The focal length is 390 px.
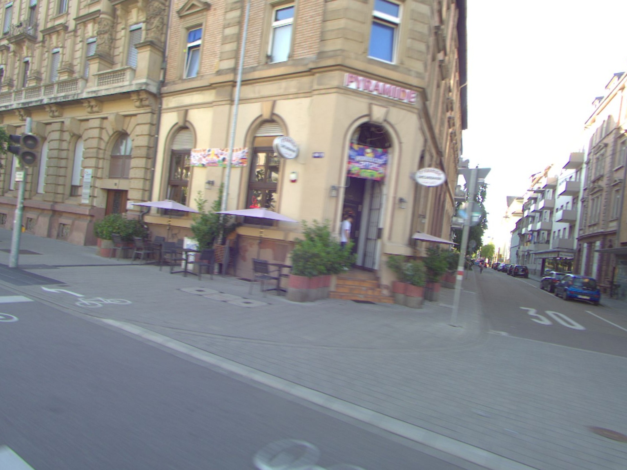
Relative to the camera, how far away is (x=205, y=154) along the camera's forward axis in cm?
1354

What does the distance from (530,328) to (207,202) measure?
10591 mm

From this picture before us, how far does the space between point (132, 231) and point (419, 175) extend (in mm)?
10180

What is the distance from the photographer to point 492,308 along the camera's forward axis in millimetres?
14340

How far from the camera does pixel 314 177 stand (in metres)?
11.1

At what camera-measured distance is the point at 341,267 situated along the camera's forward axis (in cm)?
1050

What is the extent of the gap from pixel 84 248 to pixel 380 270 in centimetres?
1283

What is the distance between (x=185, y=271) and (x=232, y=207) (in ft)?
8.79

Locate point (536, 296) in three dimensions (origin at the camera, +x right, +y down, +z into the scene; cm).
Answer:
(1276, 337, 2213)

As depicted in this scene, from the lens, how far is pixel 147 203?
45.3 ft

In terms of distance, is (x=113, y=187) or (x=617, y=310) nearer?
(x=113, y=187)

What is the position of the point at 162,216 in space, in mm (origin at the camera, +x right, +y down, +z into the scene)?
(-5772, -702, 14771)

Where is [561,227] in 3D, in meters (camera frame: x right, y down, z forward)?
(28.26, -0.85, 44.29)

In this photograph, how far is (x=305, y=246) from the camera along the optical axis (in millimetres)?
9823

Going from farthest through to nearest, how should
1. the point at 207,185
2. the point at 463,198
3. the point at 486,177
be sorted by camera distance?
the point at 463,198
the point at 207,185
the point at 486,177

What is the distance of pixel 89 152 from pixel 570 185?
135ft

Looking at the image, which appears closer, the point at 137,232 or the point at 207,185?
the point at 207,185

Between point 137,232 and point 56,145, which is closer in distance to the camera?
point 137,232

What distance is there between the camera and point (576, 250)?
3703 centimetres

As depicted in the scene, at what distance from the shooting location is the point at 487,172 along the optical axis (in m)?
9.17

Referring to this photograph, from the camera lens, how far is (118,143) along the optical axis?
1688 centimetres

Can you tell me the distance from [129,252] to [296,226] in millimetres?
6824

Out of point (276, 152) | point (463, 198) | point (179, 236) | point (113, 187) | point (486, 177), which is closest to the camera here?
point (486, 177)
